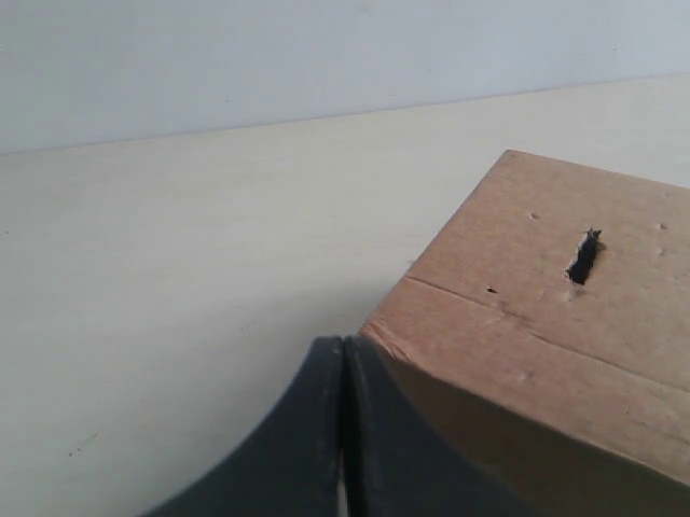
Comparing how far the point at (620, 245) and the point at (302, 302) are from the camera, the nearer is the point at (620, 245).
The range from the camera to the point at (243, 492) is 0.061 m.
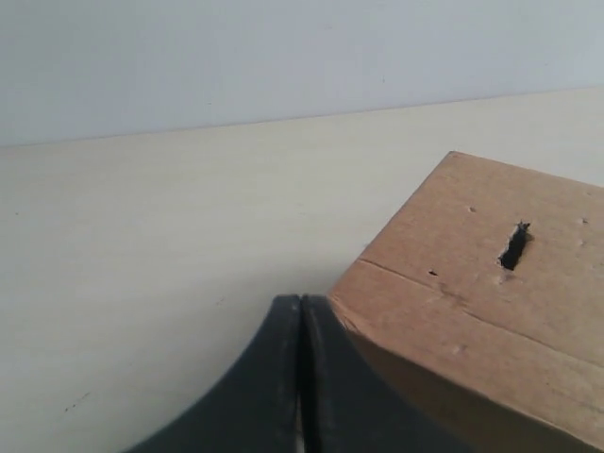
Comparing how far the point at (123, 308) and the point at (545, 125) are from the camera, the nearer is the point at (123, 308).
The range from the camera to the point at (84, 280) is 0.406 m.
